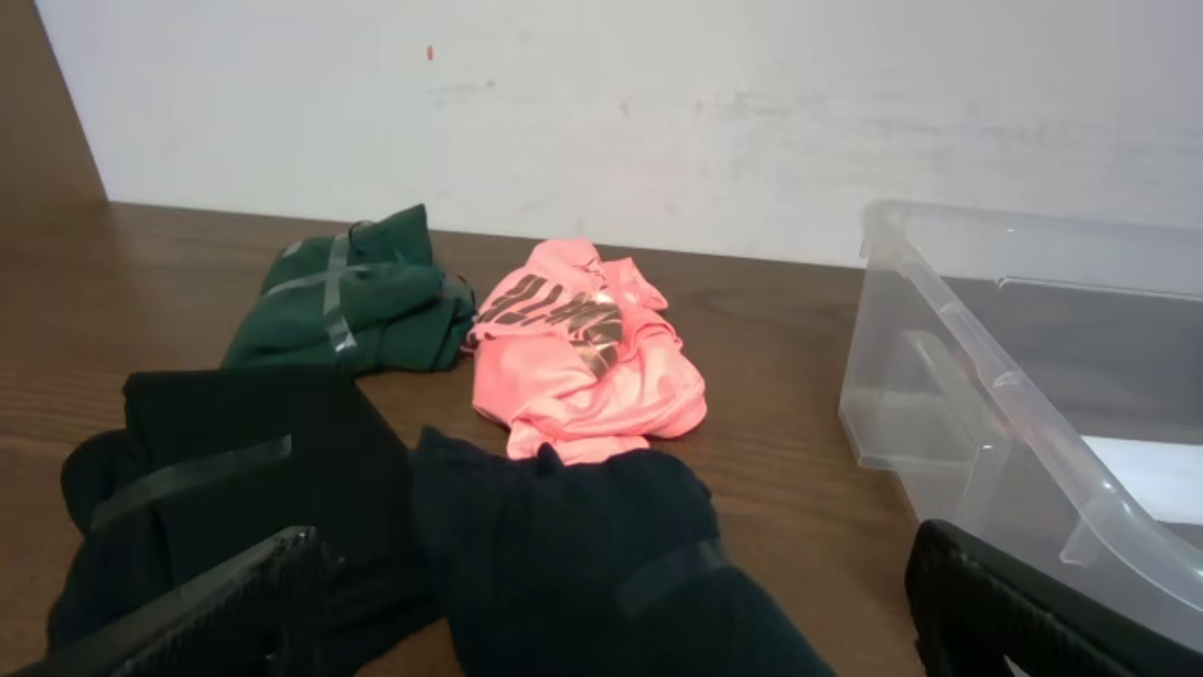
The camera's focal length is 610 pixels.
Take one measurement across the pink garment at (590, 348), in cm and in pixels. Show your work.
True size ≈ 13.3 cm
Edge pixels: (473, 403), (661, 316)
Size in pixels = sqrt((661 - 473)^2 + (403 - 316)^2) = 207 px
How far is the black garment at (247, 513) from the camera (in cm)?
26.9
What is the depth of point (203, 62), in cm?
54.1
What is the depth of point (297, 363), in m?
0.348
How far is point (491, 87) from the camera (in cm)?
54.1
